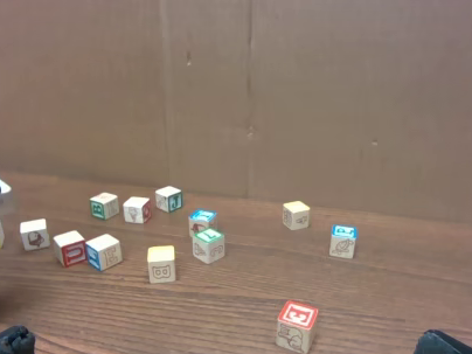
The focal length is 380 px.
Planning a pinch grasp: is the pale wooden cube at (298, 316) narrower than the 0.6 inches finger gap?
No
